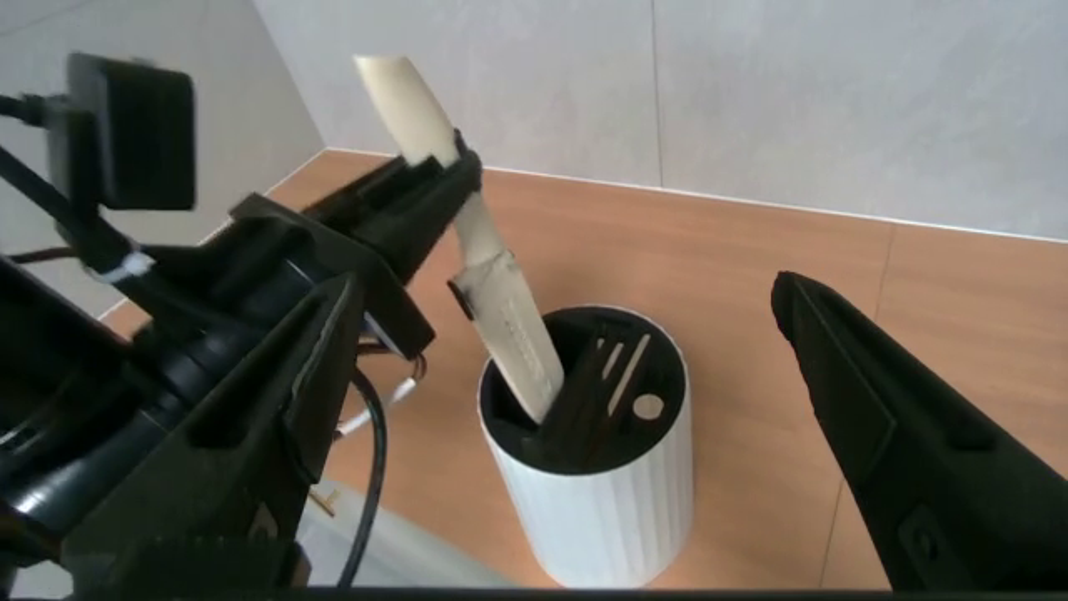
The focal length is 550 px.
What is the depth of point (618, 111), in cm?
79.1
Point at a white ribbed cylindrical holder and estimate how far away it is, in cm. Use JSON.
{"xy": [606, 520], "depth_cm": 36.7}
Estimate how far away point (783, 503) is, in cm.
49.6
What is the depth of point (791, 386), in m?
0.58
